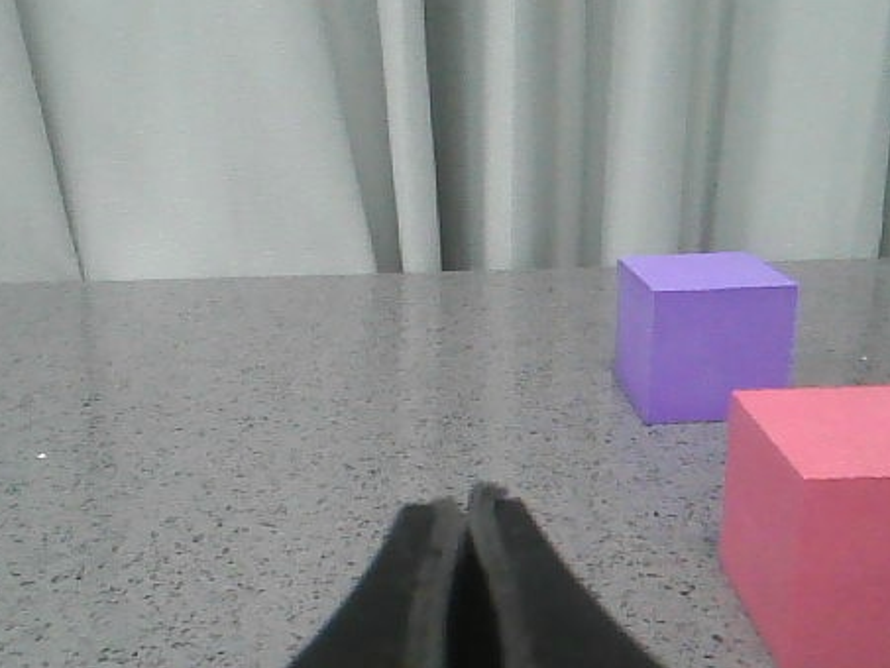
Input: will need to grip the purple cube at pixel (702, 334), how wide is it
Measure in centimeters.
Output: Around 8.1 centimeters
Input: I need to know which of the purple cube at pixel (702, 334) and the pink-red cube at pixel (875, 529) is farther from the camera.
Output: The purple cube
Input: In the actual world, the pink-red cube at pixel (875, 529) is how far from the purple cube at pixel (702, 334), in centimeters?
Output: Around 16.6 centimeters
